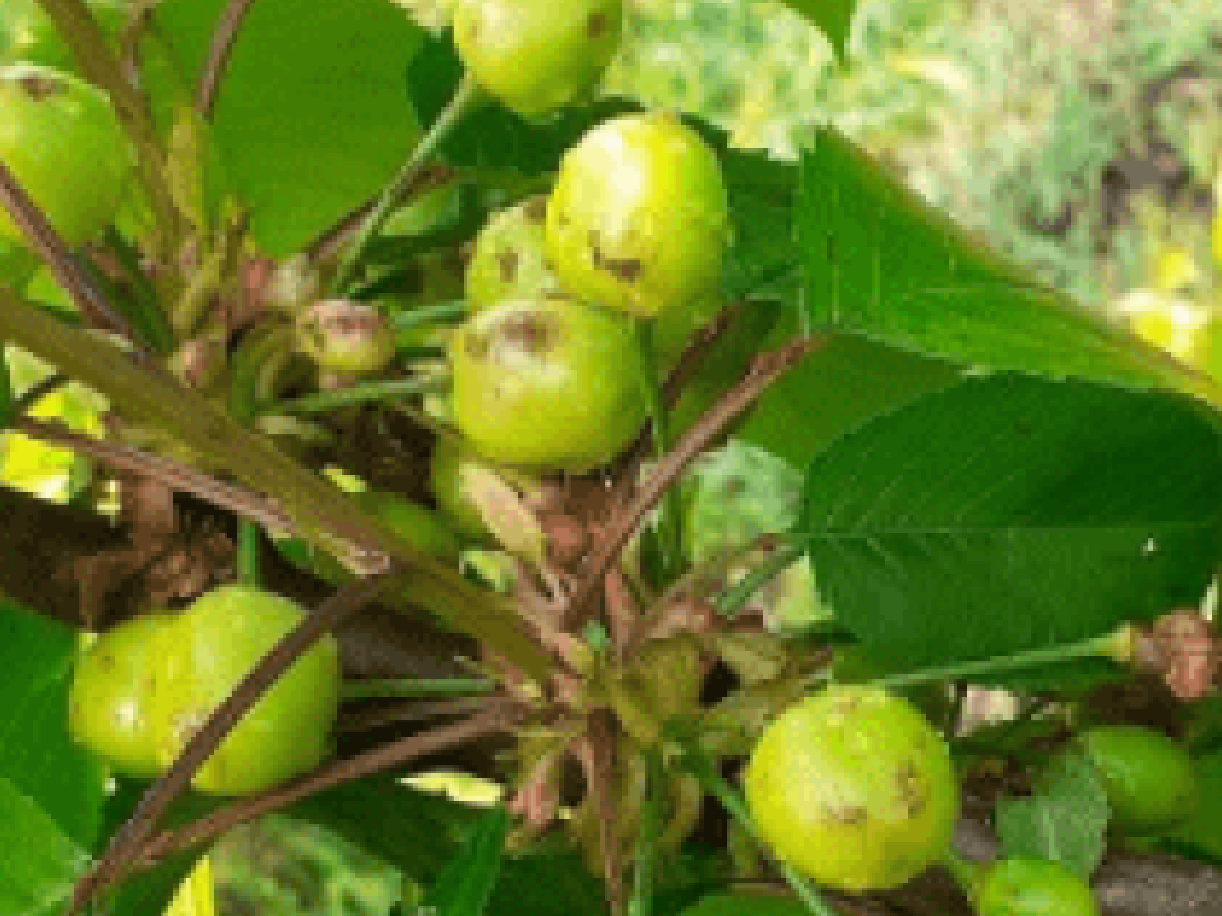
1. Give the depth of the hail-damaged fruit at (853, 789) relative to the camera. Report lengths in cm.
The depth is 23.7 centimeters.
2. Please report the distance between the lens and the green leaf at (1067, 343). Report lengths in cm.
Its depth is about 22.2 centimeters.
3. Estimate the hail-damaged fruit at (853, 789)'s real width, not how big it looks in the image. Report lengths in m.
Around 0.013 meters, I'd say.
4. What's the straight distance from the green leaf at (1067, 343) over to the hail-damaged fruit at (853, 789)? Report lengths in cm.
About 3.3 centimeters.
